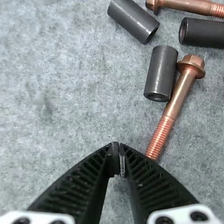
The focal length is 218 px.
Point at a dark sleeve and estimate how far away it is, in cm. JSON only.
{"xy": [161, 72], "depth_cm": 13.8}
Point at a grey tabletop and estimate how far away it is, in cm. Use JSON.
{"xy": [42, 86], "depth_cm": 14.9}
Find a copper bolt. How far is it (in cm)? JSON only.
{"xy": [177, 105], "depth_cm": 14.4}
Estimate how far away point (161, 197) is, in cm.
8.5
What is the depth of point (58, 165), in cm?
14.0
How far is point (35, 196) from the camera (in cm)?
13.6
